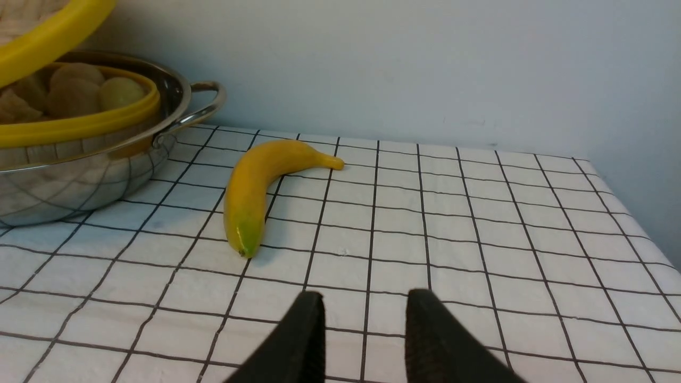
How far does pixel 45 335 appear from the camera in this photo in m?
0.309

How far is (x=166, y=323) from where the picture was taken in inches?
12.83

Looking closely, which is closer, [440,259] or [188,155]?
[440,259]

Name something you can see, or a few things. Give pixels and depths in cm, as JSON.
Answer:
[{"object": "pot", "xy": [80, 180], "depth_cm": 38.0}]

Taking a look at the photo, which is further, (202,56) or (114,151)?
(202,56)

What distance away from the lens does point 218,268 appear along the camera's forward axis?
37.6 cm

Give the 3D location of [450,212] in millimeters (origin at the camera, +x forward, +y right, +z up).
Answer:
(472, 97, -12)

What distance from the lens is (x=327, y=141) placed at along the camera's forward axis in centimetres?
58.4

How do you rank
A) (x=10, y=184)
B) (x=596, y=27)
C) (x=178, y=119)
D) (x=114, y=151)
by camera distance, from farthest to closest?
(x=596, y=27)
(x=178, y=119)
(x=114, y=151)
(x=10, y=184)

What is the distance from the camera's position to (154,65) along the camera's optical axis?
0.517 meters

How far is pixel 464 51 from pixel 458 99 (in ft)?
0.187

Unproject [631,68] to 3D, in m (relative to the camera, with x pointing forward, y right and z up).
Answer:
(0.539, 0.312, 0.146)

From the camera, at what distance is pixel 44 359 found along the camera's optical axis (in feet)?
0.964

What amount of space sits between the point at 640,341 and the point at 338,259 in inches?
9.06

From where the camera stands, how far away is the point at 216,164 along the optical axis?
1.682ft

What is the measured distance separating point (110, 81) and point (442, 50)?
0.344m

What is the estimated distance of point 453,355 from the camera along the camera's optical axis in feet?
0.277

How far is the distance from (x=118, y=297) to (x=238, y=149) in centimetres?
24.2
